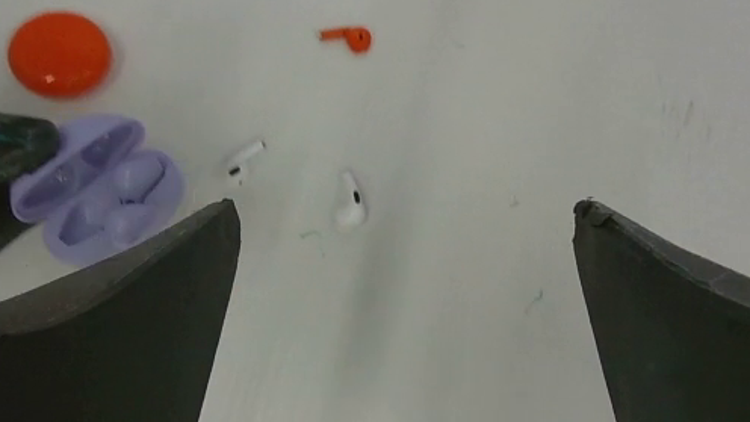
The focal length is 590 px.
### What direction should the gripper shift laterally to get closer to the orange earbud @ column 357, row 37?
left

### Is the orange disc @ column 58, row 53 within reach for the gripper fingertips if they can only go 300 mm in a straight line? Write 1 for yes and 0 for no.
1

